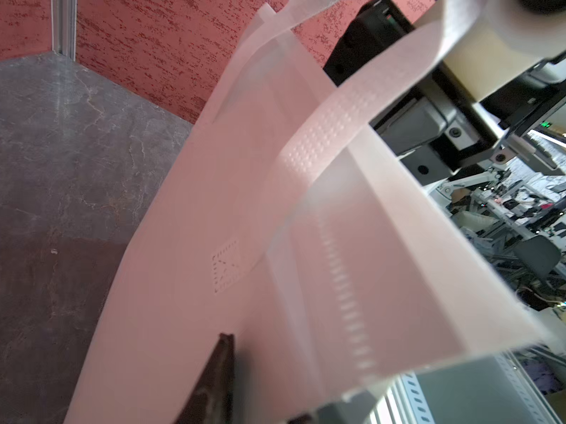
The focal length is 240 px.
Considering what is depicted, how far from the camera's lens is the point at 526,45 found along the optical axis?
8.9 cm

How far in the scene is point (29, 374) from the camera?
0.176 m

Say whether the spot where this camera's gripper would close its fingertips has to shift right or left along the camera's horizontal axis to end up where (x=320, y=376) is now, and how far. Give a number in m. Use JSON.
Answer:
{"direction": "right", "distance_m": 0.020}

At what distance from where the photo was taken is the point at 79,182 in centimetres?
31.4

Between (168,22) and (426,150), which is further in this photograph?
(168,22)

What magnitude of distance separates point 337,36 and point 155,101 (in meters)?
0.505

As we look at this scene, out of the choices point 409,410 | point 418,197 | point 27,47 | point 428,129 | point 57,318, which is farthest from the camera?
point 27,47

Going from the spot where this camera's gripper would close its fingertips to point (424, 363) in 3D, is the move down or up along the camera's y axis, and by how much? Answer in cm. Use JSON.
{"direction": "up", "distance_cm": 1.8}

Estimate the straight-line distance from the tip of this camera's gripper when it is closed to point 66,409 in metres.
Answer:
0.212

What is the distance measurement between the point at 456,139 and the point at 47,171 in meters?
0.451

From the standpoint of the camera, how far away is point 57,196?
283mm

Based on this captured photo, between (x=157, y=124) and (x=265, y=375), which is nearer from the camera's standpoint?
(x=265, y=375)

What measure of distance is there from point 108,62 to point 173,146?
32.6 centimetres

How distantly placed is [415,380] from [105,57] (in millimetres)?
943

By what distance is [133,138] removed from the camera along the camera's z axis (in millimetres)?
443

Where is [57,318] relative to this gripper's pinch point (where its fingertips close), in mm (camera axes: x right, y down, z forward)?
(-208, 47, 114)

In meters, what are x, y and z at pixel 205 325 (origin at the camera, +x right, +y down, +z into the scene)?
(-0.035, 0.047, 0.103)

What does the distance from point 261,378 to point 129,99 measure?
649 mm

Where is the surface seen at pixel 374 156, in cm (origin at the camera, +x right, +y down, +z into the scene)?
(2.9, -1.7, 7.9)

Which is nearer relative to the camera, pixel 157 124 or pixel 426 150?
pixel 426 150

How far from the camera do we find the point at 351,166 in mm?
81

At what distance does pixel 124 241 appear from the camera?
0.974ft

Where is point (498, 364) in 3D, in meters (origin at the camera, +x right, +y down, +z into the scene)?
(0.508, 0.339, 0.624)

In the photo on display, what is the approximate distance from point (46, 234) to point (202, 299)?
27.3 centimetres

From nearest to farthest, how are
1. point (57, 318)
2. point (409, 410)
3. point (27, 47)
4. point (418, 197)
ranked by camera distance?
point (418, 197)
point (57, 318)
point (409, 410)
point (27, 47)

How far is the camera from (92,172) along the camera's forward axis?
13.31 inches

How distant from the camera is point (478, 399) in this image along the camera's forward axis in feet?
1.604
